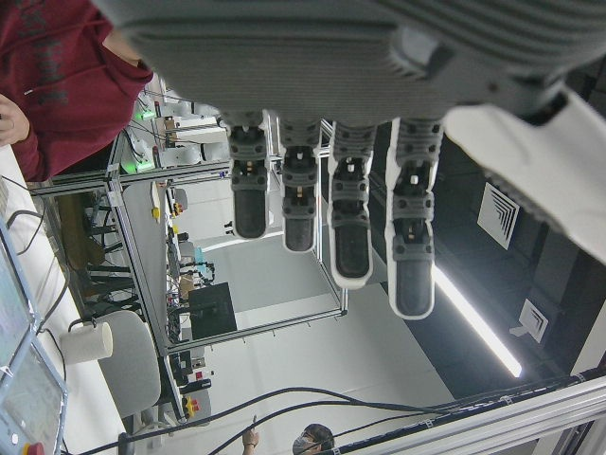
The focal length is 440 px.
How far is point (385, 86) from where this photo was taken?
0.089 m

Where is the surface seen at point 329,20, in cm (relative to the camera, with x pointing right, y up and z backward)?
(0.4, 3.5, -7.4)

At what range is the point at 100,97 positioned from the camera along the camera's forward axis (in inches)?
44.24

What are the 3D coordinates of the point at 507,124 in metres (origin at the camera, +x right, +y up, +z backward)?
(0.041, 0.020, -0.088)

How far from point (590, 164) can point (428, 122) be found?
0.267ft

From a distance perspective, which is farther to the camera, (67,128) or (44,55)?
(67,128)

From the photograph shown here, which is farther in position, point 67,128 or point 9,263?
point 67,128

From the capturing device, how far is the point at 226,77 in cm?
8.9

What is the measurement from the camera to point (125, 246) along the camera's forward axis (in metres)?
2.224

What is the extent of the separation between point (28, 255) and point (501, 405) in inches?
37.03

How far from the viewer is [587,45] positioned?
71 mm

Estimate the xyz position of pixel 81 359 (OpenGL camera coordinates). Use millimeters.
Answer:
(-526, -316, -1032)

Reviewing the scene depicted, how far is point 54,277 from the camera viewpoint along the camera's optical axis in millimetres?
1033

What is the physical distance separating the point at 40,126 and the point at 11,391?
0.675 metres

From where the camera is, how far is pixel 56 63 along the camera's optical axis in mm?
1020

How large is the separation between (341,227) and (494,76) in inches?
4.98

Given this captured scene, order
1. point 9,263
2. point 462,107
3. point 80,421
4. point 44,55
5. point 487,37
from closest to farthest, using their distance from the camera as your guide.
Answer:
1. point 487,37
2. point 462,107
3. point 9,263
4. point 44,55
5. point 80,421

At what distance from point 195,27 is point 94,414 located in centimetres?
133.6

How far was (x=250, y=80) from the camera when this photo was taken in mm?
89

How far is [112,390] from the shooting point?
1.411m

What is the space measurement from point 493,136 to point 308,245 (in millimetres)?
135

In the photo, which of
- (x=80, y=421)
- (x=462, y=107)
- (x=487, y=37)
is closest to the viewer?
(x=487, y=37)
